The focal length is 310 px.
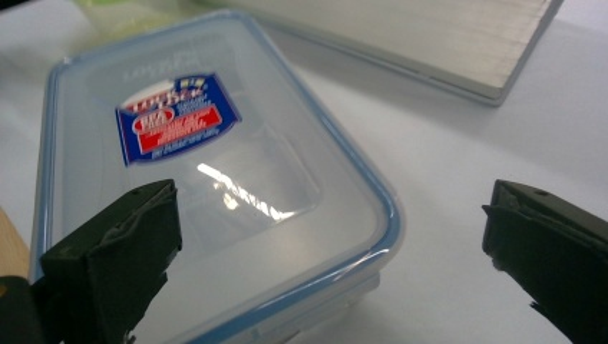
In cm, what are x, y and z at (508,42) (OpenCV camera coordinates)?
(16.8, -10.6, 25.3)

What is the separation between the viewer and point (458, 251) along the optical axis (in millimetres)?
168

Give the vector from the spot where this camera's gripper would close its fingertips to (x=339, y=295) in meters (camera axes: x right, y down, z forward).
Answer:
(0.009, 0.056, 0.043)

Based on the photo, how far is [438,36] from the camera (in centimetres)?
26.4

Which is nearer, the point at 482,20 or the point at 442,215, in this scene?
the point at 442,215

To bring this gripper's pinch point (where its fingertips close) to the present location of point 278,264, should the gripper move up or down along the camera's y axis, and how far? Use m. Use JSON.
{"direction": "down", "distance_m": 0.044}

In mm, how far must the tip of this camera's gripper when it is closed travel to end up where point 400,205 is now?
88

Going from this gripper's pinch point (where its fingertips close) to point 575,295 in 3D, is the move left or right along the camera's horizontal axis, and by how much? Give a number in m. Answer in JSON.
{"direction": "right", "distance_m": 0.046}

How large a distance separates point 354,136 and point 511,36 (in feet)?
0.545

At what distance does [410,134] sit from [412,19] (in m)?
0.132

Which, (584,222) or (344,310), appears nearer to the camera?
(584,222)

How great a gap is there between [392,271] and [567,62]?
23.5 cm

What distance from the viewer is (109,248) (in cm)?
6.1

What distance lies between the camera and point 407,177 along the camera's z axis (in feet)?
0.652

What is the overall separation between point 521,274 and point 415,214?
0.108 meters

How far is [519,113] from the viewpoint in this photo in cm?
22.3

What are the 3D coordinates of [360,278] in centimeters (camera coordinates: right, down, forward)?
(2.9, 5.5, 16.1)

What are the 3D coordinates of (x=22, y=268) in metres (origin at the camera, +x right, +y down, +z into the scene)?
(-0.164, 0.057, 0.181)

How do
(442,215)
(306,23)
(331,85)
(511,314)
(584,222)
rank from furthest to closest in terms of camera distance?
(306,23), (331,85), (442,215), (511,314), (584,222)

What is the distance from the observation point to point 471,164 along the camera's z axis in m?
0.201

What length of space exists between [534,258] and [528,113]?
0.197 m

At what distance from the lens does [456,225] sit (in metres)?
0.177

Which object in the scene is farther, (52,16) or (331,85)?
(52,16)

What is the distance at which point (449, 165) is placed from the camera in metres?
0.201

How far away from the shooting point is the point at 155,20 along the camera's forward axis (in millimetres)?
346

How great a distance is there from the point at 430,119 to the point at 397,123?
0.024m

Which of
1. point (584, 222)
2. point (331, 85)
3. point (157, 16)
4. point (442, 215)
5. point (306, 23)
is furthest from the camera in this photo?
point (157, 16)
